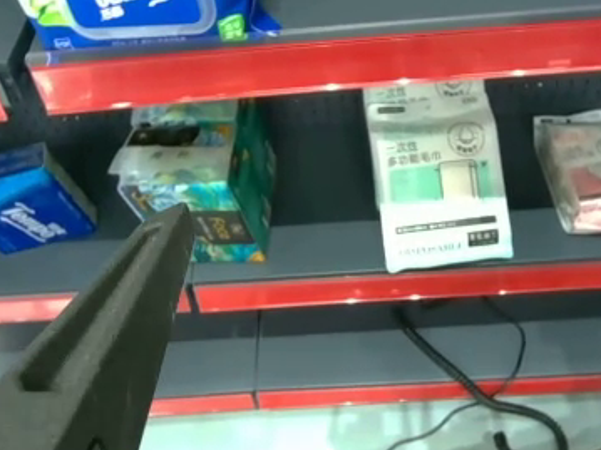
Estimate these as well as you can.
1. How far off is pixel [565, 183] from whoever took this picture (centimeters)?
74.3 centimeters
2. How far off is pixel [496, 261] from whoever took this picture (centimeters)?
71.5 centimeters
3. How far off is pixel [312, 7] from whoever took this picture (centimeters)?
45.2 centimeters
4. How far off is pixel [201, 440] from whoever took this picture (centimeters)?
112.6 centimeters
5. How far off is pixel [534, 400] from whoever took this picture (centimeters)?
103.0 centimeters
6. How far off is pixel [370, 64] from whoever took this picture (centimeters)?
43.2 centimeters
